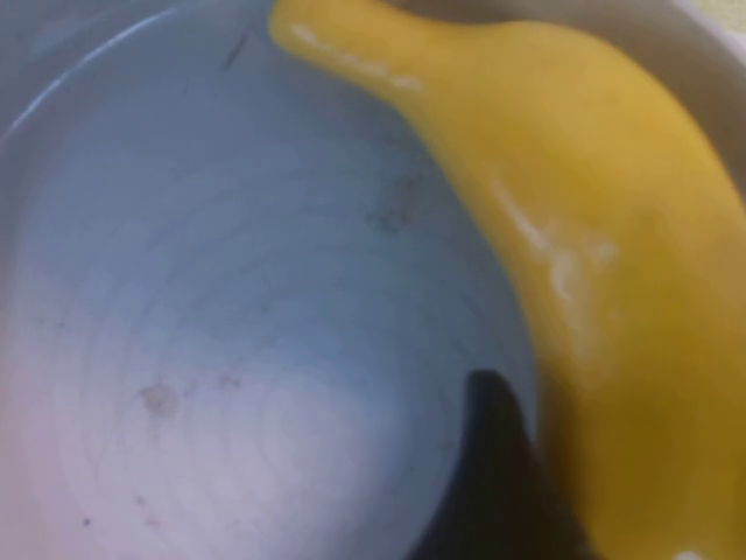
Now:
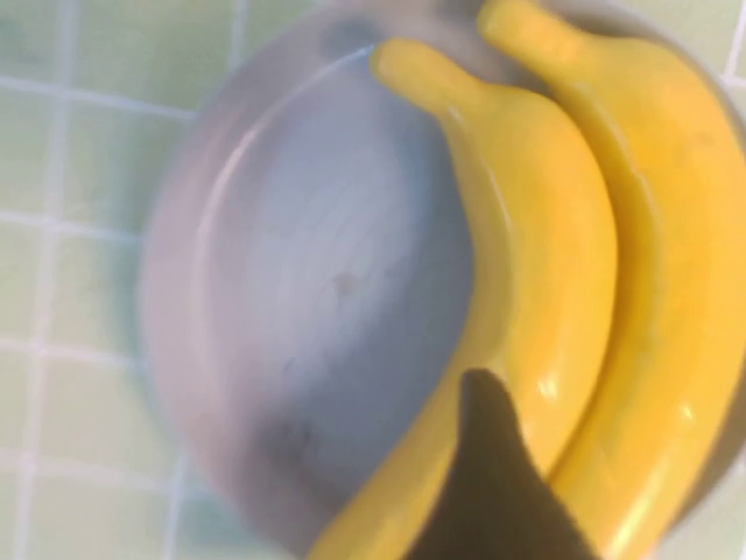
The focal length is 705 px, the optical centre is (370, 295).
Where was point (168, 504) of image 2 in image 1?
out of view
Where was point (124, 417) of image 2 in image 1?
out of view
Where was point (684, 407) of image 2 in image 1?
out of view
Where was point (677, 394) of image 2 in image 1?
out of view
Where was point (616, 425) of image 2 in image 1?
out of view
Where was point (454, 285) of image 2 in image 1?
[355, 364]
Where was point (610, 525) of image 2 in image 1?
out of view
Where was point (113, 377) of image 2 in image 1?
out of view
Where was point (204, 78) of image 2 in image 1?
out of view
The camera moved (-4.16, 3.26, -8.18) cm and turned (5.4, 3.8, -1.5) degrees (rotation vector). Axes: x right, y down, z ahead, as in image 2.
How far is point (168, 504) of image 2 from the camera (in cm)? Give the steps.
In image 1: out of view, so can't triangulate
Depth ≈ 24.7 cm
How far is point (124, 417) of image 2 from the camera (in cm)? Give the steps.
In image 1: out of view, so can't triangulate
Depth ≈ 24.4 cm
